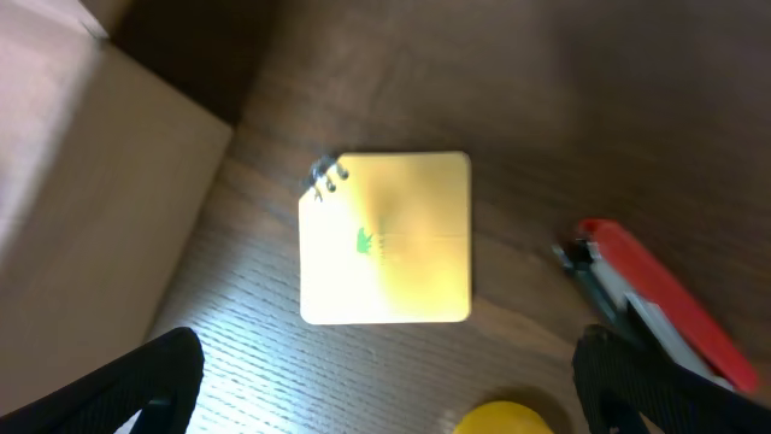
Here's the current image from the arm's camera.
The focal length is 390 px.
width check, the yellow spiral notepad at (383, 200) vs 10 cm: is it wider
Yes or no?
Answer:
No
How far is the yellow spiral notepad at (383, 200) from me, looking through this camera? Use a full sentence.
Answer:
The yellow spiral notepad at (383, 200) sits 19.1 cm from the camera.
